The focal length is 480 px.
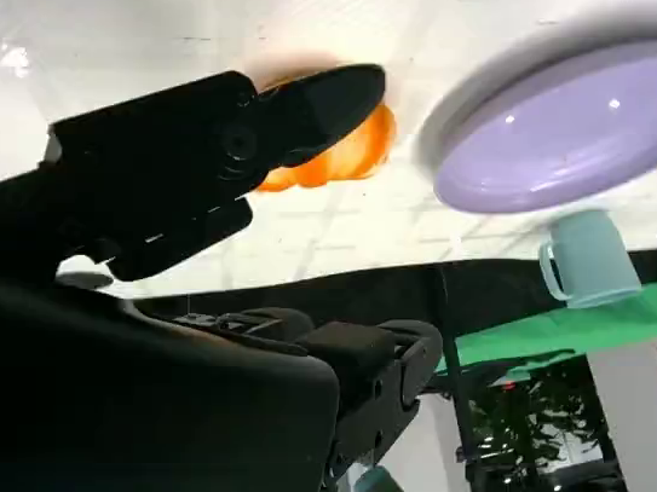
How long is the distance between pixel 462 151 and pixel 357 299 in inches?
22.30

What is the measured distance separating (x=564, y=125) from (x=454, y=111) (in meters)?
0.092

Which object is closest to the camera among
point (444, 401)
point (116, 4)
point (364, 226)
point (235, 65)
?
point (116, 4)

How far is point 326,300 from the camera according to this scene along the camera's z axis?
32.41 inches

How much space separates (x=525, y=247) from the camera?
0.611 metres

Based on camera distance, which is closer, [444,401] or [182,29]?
[182,29]

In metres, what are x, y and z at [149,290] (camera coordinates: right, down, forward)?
(-0.205, 0.052, 0.551)

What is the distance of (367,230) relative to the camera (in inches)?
18.61

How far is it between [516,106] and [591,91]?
0.256 feet

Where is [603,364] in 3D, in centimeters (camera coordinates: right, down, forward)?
(150.5, 65.2, 251.7)

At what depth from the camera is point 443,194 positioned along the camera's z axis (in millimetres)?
356

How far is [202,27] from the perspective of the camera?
214mm

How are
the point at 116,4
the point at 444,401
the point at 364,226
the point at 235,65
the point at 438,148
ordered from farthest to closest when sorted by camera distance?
1. the point at 444,401
2. the point at 364,226
3. the point at 438,148
4. the point at 235,65
5. the point at 116,4

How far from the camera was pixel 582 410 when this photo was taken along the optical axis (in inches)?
158.22

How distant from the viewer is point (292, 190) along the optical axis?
372mm

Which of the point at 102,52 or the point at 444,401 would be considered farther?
the point at 444,401

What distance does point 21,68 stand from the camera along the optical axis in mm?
220

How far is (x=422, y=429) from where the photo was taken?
2.168 meters

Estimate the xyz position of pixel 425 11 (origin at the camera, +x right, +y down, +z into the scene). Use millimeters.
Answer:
(46, -111, 222)

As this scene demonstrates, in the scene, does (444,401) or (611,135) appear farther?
(444,401)

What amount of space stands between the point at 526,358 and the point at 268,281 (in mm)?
874

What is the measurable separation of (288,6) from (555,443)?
15.296 ft

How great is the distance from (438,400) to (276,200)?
213.1cm
